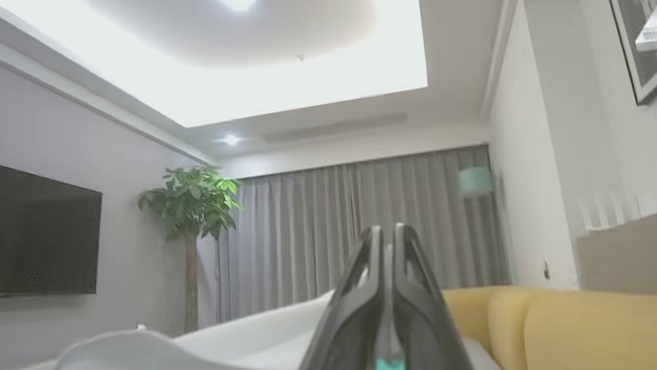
How far is the point at x=181, y=98 from where the picture was taken? Answer: Approximately 3.39 m.
distance camera the point at x=76, y=108 Answer: Approximately 2.94 m.
Do you think the point at x=515, y=144 or the point at x=201, y=211 is closer to the camera? Answer: The point at x=515, y=144.
From the camera, how far is the point at x=27, y=12? Answer: Approximately 2.49 m.
please estimate depth for the point at x=118, y=285 Answer: Approximately 2.97 m.
What depth would a depth sensor at the camera report for the point at x=1, y=98? Answer: Approximately 2.47 m.
